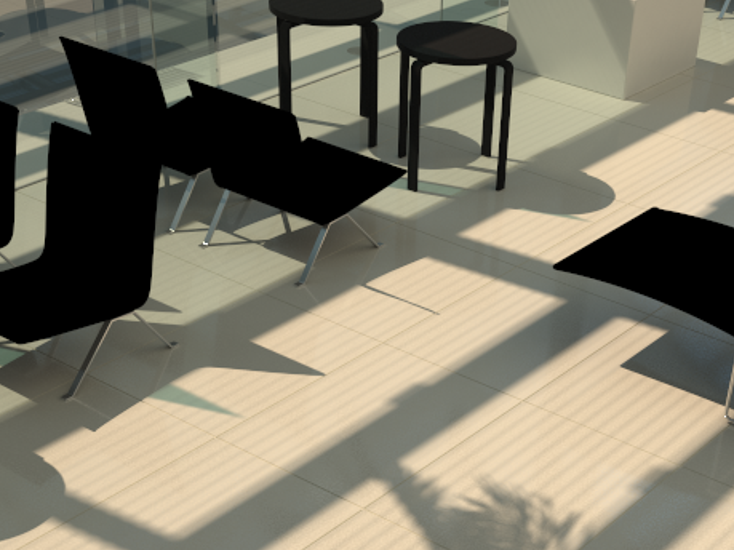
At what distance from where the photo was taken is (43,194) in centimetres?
833

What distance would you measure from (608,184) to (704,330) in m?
1.85

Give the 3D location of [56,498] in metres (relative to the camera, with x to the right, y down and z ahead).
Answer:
(-1.24, 0.88, 5.62)

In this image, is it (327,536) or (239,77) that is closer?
(327,536)

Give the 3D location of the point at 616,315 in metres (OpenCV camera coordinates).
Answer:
(1.25, 0.20, 7.15)

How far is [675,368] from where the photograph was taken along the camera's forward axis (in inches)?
263

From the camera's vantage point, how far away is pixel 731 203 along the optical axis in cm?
847

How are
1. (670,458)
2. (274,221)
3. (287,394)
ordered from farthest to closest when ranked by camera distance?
(274,221) → (287,394) → (670,458)

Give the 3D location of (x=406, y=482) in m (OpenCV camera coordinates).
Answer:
(0.16, 0.83, 5.76)

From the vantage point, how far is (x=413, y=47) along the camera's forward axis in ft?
27.2

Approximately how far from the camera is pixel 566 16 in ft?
33.2

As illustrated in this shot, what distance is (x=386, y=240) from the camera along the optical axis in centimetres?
789

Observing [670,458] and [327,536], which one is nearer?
[327,536]

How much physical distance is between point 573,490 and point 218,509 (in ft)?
4.79

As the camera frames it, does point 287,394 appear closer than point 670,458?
No

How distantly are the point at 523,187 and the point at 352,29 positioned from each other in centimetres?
230

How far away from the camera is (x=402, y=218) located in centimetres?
816

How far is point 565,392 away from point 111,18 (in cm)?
373

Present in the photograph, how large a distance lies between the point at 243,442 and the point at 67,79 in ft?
10.6

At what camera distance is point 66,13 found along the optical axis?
8374 mm

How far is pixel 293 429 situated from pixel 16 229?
99.2 inches

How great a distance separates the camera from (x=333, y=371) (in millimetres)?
6581

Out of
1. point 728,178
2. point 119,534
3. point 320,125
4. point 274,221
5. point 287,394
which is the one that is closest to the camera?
point 119,534
